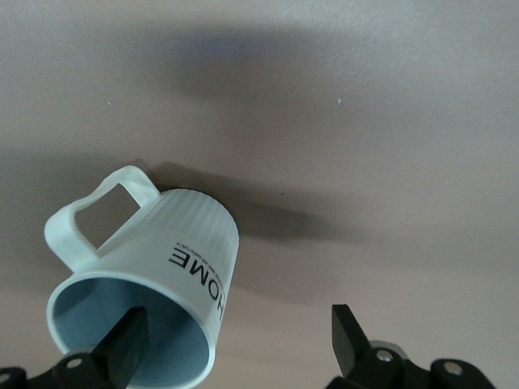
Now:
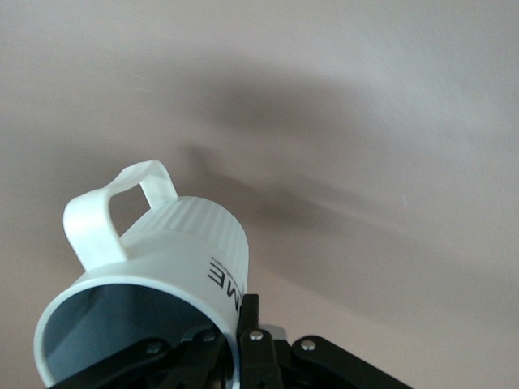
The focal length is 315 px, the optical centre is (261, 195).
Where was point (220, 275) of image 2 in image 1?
moved
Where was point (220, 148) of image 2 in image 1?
[87, 79]
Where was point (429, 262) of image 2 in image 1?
[386, 178]
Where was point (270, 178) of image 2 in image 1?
[163, 107]
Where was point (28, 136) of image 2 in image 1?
out of view
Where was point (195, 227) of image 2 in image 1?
moved
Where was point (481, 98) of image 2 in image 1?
out of view
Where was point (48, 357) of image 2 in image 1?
moved
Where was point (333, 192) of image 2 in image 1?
[247, 109]
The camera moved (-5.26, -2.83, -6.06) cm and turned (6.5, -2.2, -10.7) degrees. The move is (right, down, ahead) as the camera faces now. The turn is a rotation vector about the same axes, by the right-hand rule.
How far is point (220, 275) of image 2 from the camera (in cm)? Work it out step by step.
Same point in image 1: it moved, so can't triangulate
Estimated depth: about 13.7 cm
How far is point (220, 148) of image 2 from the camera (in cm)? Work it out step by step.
Same point in image 1: (87, 79)
Lens distortion: small
Without the rotation = (87, 79) rotated by (-6.5, 2.2, 10.7) degrees = (128, 93)
Parallax in x = 128 - 220 = -92 px
Pixels from centre = 128 - 261 = -133 px
Depth = (focal length * move right - pixels from centre * move ahead) / parallax = (315 * (-5.26) - (-133) * (-6.06)) / (-92) = (-1656.9 - 805.98) / (-92) = -2462.88 / (-92) = 26.8 cm
